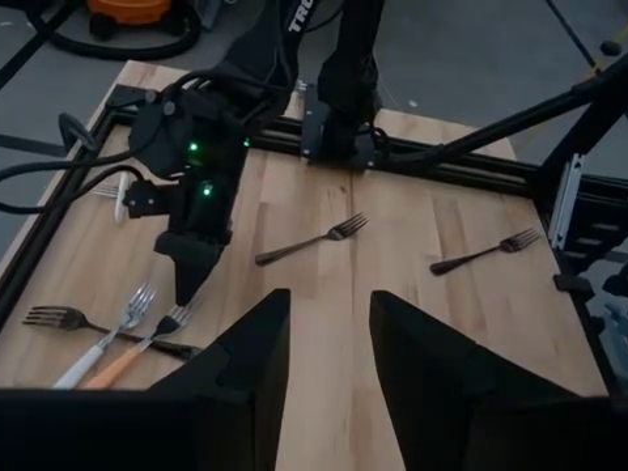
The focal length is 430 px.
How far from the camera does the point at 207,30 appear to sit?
100.97 inches

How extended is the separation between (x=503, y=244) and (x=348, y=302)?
0.952ft

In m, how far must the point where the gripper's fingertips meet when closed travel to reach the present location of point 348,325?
0.433

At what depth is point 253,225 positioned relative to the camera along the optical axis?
0.600 metres

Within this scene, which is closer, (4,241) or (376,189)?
(376,189)

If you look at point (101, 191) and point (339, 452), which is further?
point (101, 191)

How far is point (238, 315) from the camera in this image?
19.99 inches

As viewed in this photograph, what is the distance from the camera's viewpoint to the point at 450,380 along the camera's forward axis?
6.5 cm

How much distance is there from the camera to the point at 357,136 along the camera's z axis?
711mm

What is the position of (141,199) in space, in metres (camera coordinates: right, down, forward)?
(-0.181, -0.038, 0.439)

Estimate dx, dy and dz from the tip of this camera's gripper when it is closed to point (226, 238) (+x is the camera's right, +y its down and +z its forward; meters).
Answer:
(-0.101, -0.016, 0.346)

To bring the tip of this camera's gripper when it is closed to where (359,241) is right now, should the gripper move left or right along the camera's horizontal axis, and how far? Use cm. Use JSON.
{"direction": "right", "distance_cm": 5.9}

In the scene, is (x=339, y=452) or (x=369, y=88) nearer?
(x=339, y=452)

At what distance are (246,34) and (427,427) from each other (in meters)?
0.430

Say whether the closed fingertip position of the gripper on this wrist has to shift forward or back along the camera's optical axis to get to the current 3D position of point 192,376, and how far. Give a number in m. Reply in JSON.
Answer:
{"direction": "back", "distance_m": 0.048}

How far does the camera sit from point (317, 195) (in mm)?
663

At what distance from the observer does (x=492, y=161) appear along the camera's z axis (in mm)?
776

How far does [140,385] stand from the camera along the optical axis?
1.425 feet

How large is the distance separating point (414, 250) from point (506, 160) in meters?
0.303

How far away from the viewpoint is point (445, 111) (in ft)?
8.090

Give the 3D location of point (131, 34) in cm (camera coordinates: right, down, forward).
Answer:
(-104.2, -114.6, 237.6)

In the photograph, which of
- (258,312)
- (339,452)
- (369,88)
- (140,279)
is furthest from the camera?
(369,88)

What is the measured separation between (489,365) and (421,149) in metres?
0.728

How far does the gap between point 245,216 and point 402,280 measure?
23.9cm

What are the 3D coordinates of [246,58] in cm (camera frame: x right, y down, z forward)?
(-6.7, -17.7, 42.1)

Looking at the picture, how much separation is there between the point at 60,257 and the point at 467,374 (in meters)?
0.554

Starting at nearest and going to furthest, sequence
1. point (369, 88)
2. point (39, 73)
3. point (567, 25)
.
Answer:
point (369, 88) → point (39, 73) → point (567, 25)
